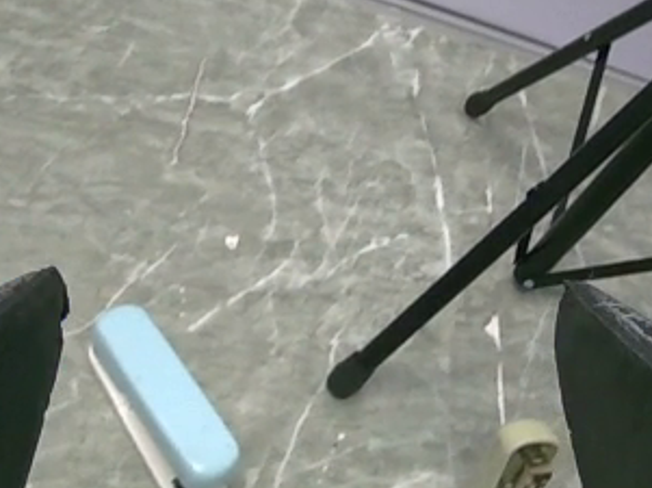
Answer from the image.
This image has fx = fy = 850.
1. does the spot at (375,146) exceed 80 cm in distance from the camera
No
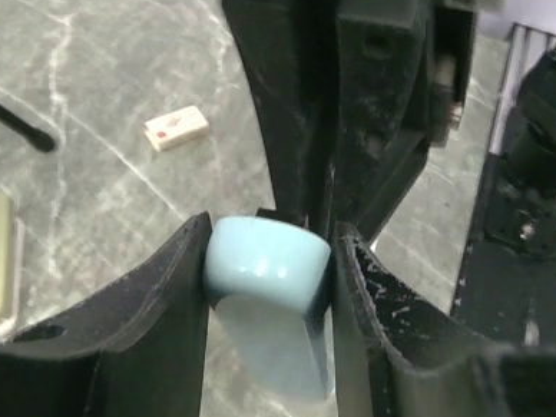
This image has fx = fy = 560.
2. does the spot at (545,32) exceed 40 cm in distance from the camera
Yes
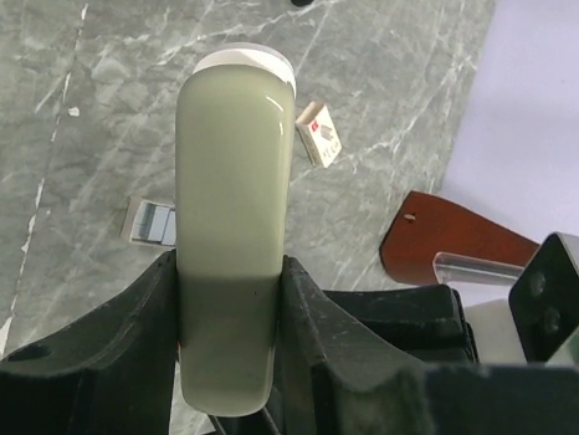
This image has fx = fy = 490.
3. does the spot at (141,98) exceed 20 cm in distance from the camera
Yes
